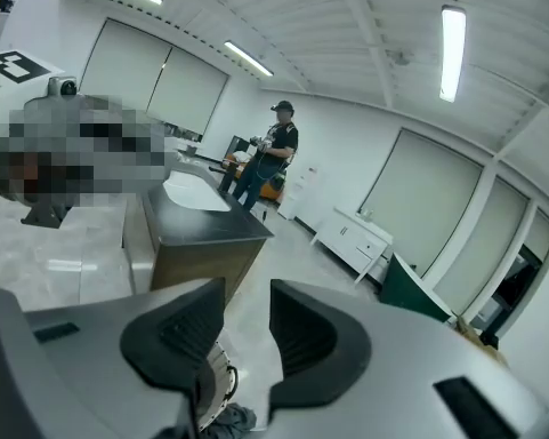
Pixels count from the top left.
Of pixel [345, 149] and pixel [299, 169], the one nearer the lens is pixel [345, 149].
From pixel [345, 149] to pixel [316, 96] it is 5.0 feet.
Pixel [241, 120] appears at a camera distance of 15.3 feet.
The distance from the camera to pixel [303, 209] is 12.1 feet.
